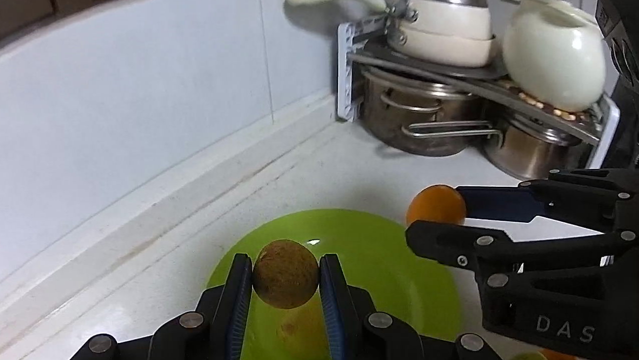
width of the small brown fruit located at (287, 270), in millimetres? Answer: 25 millimetres
